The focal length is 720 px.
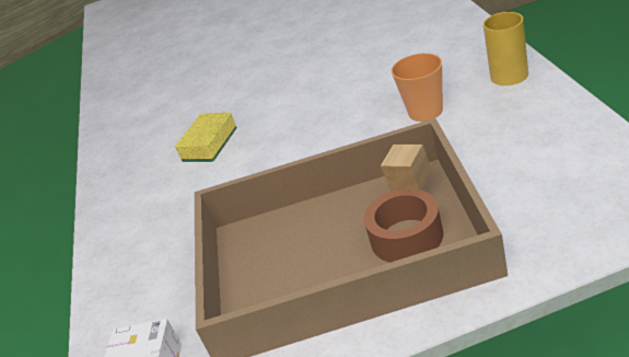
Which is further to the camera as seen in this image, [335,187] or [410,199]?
[335,187]

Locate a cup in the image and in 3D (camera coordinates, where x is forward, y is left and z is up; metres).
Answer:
[420, 90], at (1.227, -0.181, 0.150)

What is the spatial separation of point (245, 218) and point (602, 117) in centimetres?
60.1

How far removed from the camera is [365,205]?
1.129 meters

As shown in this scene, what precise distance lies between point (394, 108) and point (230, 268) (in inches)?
17.73

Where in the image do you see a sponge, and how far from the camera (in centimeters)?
[206,137], 135.7 centimeters

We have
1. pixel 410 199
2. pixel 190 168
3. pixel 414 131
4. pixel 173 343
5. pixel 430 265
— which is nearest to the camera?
pixel 430 265

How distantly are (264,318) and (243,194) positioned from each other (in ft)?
0.948

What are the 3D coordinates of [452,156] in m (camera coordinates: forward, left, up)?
(1.050, -0.201, 0.033)

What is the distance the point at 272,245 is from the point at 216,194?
0.413ft

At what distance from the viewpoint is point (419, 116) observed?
127.1cm

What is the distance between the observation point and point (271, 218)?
1.167 meters

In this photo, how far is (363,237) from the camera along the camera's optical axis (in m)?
1.072

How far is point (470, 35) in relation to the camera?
148.4 cm

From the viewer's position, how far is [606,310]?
5.614 ft

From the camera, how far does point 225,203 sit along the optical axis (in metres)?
1.162

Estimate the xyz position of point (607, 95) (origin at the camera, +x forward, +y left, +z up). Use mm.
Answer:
(2395, -989, 279)

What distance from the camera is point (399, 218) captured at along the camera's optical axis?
3.519 ft

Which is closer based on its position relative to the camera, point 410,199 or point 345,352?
point 345,352
